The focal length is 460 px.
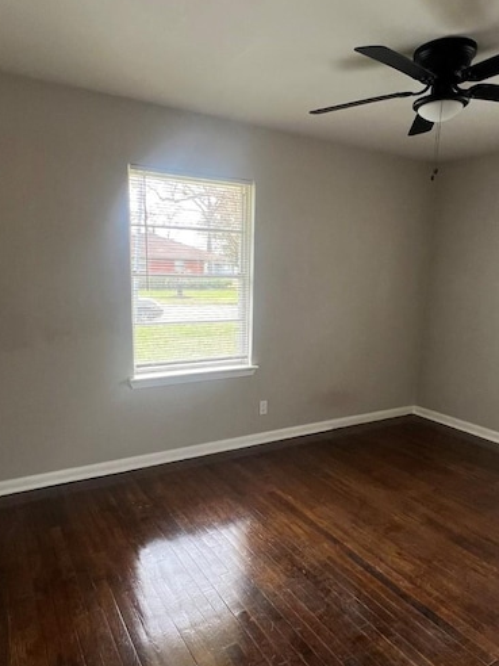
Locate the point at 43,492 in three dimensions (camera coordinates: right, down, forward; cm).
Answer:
(-138, 108, 310)

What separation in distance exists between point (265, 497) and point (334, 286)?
2074 mm

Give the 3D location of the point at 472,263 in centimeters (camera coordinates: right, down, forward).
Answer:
(214, -65, 444)

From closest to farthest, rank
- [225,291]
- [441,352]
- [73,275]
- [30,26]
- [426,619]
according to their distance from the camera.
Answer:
[426,619], [30,26], [73,275], [225,291], [441,352]

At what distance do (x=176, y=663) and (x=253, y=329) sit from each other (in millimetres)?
2546

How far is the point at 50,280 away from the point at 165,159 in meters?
1.16

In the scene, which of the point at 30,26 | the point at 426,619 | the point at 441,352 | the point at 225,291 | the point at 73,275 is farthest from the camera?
the point at 441,352

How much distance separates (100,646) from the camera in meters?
1.81

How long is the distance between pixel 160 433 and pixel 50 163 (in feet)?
6.54

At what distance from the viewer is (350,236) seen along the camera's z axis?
4329 mm

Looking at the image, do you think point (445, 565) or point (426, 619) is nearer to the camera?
point (426, 619)

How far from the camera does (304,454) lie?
3.84 metres

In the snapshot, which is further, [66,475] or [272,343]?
[272,343]

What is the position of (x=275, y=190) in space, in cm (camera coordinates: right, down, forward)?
(21, -114, 386)

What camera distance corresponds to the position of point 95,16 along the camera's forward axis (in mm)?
2231

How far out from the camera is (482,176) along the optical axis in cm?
433

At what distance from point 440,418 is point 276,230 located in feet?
8.56

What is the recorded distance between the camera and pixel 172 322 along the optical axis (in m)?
3.57

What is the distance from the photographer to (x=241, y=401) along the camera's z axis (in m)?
3.90

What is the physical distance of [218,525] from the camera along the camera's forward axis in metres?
2.72

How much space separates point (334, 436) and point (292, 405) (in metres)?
0.52

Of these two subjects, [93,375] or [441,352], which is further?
[441,352]

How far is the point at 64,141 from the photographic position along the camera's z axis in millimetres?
3049
